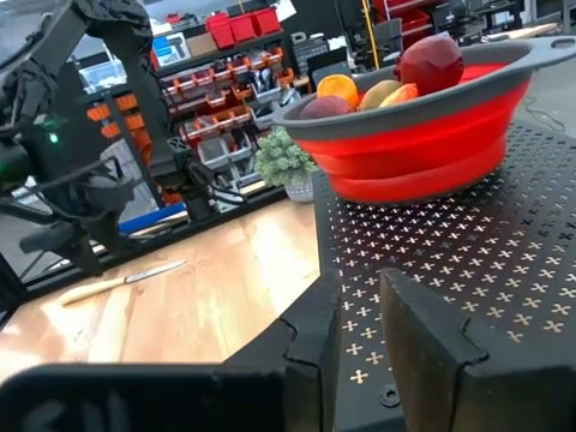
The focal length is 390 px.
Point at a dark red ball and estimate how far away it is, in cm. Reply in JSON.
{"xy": [430, 59], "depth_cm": 29.1}
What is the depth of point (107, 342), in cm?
49.7
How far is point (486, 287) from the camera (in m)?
0.184
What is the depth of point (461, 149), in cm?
24.4
